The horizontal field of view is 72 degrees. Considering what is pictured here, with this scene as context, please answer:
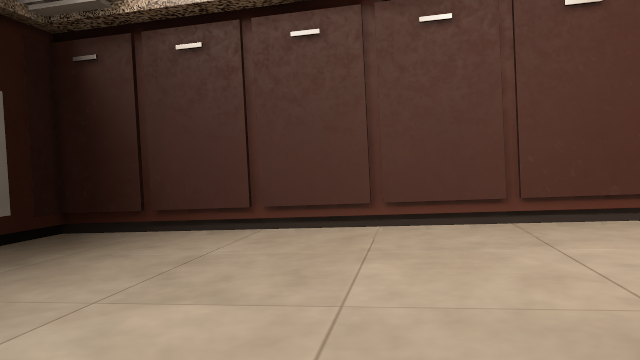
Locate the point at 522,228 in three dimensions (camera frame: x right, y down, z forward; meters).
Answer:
(0.714, 0.171, 1.550)

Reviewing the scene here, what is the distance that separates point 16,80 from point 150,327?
1.614m

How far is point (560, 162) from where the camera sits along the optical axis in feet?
5.218

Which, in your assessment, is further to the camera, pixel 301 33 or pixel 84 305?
pixel 301 33

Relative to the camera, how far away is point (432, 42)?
5.465 ft

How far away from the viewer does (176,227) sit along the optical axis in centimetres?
196.4

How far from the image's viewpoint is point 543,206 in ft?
5.345

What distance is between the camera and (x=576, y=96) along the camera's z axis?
157.3 centimetres

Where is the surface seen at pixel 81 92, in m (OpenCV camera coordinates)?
(-1.072, -0.393, 1.977)

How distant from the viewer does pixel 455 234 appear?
1493 millimetres

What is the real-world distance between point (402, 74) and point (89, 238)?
1.463m

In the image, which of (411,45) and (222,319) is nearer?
(222,319)

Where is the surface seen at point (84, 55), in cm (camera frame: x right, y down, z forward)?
(-105.4, -55.7, 196.7)

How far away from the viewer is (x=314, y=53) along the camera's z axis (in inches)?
69.21

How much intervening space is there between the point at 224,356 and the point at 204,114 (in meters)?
1.419

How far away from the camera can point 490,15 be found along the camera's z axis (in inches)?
63.83

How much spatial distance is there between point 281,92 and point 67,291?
42.90 inches

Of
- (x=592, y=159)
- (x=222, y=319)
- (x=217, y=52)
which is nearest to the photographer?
(x=222, y=319)

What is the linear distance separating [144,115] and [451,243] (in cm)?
140.8

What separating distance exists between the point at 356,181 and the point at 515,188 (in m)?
0.596

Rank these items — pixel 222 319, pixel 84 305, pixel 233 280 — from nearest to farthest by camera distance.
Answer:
pixel 222 319, pixel 84 305, pixel 233 280

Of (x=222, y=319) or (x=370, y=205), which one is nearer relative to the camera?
(x=222, y=319)

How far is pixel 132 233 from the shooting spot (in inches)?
77.33
